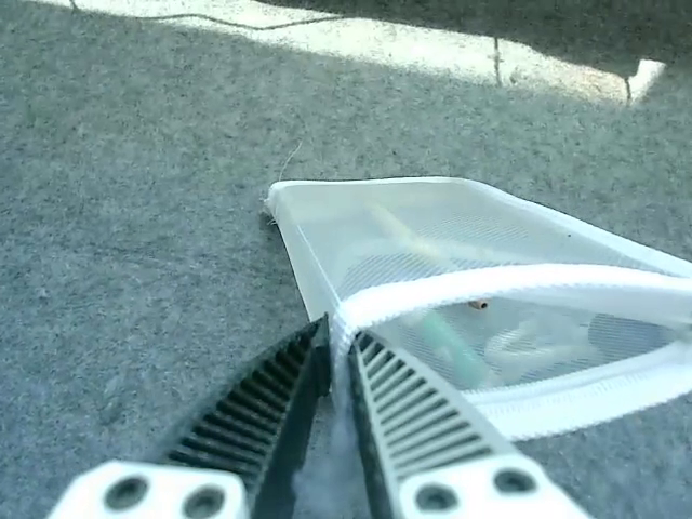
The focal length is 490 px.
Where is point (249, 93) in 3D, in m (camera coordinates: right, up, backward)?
(-0.071, 0.122, -0.357)

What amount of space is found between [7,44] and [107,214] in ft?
0.54

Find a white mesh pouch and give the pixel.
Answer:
[433, 231]

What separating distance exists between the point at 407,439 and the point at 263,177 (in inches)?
10.75

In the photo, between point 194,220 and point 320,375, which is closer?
point 320,375

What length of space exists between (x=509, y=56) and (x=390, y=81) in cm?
9.6

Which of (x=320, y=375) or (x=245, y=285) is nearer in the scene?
(x=320, y=375)

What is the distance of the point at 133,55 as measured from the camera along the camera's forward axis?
362mm

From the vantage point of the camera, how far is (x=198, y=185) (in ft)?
1.09

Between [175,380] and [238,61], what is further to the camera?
[238,61]

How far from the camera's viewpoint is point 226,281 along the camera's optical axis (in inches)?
12.34

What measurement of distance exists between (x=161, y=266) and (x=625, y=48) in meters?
0.39

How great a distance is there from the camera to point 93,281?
0.31 m

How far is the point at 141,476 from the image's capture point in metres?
0.08

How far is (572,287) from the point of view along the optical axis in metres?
0.14

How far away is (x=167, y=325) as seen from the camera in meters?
0.30

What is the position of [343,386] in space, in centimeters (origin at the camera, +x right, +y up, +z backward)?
(-0.1, -3.1, -12.1)

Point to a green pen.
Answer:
[449,348]

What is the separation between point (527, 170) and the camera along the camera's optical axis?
348mm
